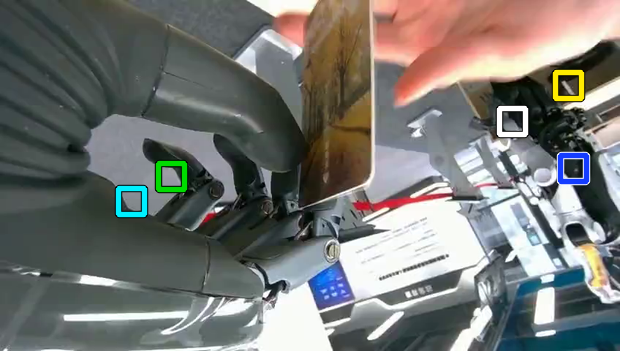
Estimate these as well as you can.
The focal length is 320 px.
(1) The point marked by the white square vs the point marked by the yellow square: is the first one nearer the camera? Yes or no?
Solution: Yes.
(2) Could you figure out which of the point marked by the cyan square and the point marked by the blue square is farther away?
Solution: The point marked by the cyan square is further away.
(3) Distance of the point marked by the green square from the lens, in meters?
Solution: I'd estimate 2.45 metres.
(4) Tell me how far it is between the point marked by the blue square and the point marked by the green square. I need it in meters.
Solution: It's about 2.49 metres.
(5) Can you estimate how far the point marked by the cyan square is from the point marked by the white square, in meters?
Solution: It comes to 2.69 metres.
